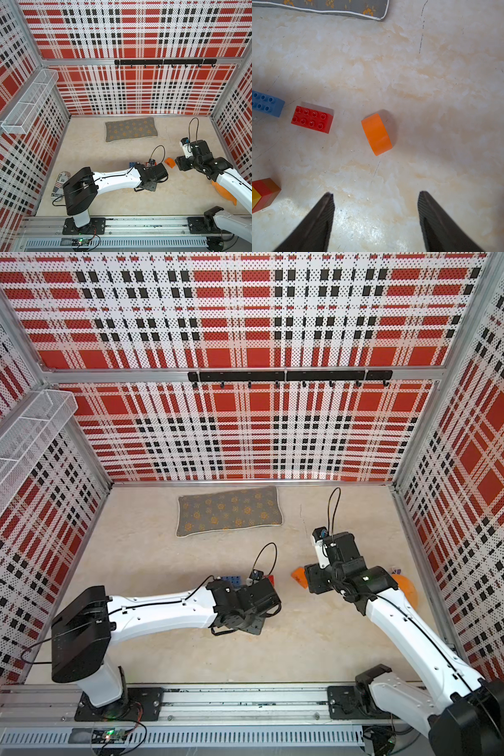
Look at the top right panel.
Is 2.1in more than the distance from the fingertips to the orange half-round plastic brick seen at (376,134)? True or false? false
